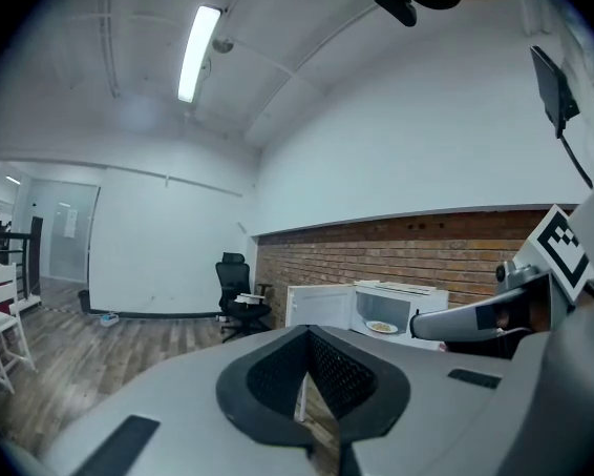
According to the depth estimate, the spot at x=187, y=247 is 214 cm from the camera.
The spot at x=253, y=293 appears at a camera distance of 256 cm.
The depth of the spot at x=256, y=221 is 252 cm.
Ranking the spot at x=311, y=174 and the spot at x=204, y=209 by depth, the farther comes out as the spot at x=204, y=209.
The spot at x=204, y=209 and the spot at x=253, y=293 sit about 159 cm from each other.
